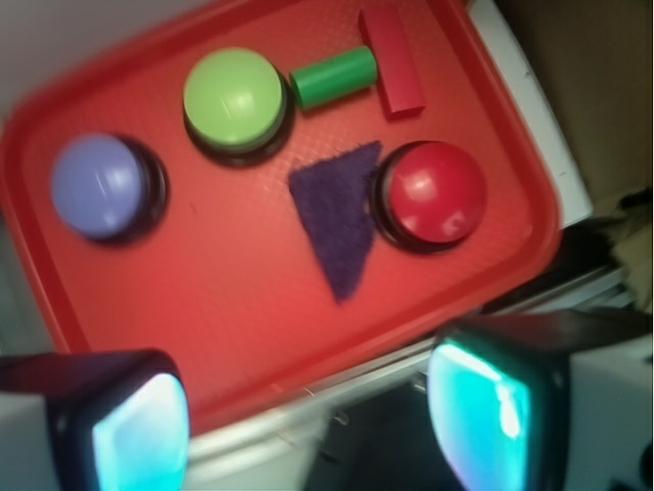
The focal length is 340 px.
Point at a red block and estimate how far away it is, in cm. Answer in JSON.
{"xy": [392, 59], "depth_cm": 25.8}
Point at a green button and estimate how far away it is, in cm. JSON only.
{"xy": [233, 100], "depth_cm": 23.8}
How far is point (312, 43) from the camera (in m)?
0.27
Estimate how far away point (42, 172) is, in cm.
27.1
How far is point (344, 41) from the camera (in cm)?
27.5
